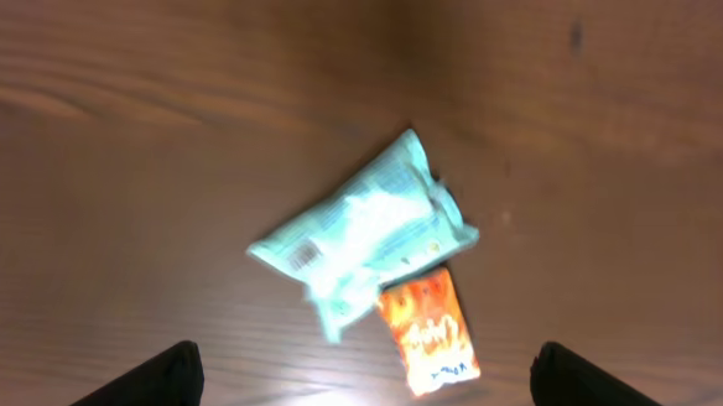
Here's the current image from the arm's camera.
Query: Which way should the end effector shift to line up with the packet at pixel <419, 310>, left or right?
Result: right
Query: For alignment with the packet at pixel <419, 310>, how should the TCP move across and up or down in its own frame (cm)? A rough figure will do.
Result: right by 4cm, down by 9cm
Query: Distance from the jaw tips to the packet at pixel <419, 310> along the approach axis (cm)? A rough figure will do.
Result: ~14cm
